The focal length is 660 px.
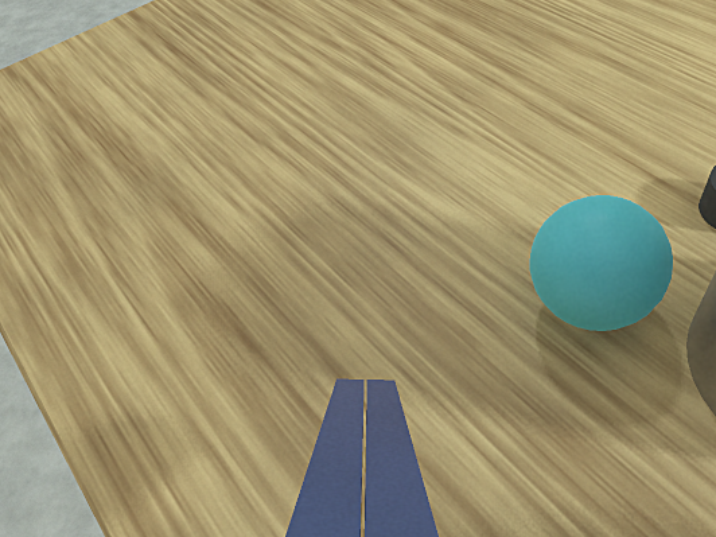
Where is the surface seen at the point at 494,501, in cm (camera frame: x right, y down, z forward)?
(3.9, 6.6, 18.6)

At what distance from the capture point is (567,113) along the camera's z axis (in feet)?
0.94

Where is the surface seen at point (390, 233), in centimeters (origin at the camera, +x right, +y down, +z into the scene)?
(1.3, -1.4, 25.5)

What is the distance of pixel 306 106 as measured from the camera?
0.31 m

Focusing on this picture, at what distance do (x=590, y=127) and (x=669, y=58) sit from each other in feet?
0.21

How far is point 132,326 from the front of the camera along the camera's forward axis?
242mm

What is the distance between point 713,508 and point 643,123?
0.538 feet

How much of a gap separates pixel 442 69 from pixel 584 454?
0.20 metres

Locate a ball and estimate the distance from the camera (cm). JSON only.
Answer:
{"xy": [600, 263], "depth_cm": 18.8}

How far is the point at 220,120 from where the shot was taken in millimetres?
314

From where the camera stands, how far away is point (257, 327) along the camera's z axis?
0.23 meters

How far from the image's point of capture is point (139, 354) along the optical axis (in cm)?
23.3

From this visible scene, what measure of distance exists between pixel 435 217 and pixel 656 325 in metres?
0.09

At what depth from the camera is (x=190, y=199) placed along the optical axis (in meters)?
0.28

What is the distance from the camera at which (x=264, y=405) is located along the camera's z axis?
8.45 inches
